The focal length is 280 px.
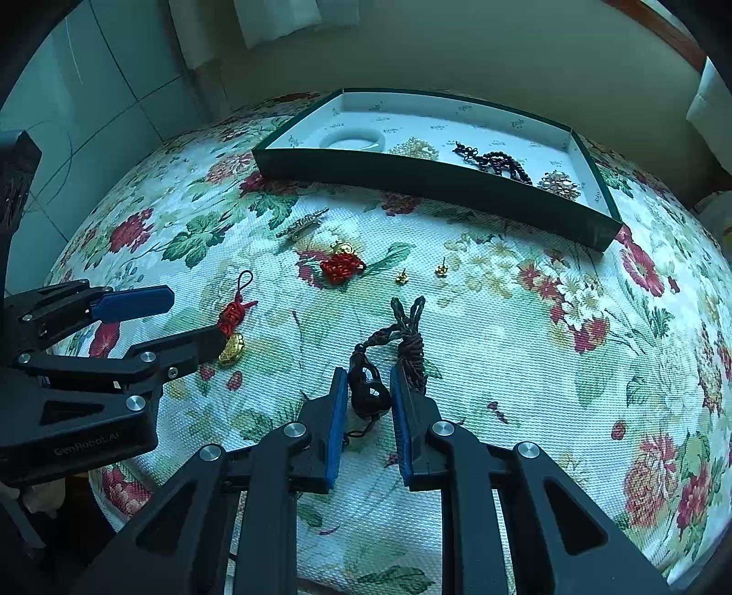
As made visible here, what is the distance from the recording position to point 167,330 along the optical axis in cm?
16.4

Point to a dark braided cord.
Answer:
[407, 334]

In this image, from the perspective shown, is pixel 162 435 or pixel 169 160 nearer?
pixel 162 435

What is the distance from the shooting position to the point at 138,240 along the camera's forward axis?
230 mm

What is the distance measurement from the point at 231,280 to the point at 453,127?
30.7 centimetres

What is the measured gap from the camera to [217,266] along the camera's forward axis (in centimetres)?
19.1

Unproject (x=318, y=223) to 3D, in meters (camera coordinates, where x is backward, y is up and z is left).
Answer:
(-0.200, 0.061, 0.038)

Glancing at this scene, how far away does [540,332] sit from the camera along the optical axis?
14.3 centimetres

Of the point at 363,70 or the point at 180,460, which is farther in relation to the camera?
the point at 363,70

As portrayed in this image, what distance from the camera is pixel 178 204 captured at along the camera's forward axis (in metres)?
0.253

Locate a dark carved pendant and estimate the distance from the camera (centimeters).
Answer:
[367,389], 11.6 centimeters

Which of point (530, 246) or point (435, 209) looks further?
point (435, 209)

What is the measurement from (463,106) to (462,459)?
0.389m

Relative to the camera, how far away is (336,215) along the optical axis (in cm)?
20.7

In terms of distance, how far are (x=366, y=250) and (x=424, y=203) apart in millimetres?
66

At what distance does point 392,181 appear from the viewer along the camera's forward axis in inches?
8.18

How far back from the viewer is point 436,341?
0.147m

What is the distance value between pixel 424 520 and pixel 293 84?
30.14 inches

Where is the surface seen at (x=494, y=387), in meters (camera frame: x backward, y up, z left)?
(-0.131, -0.042, -0.064)
